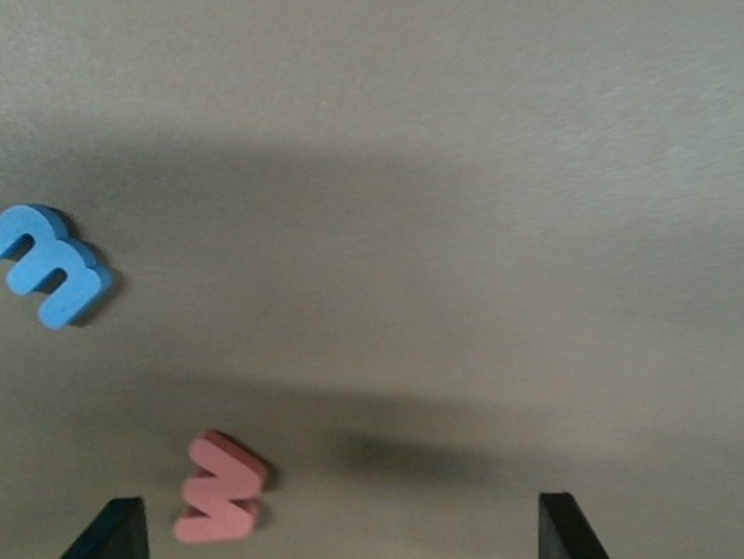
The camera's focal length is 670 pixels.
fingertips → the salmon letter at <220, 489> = 6.2 centimetres.
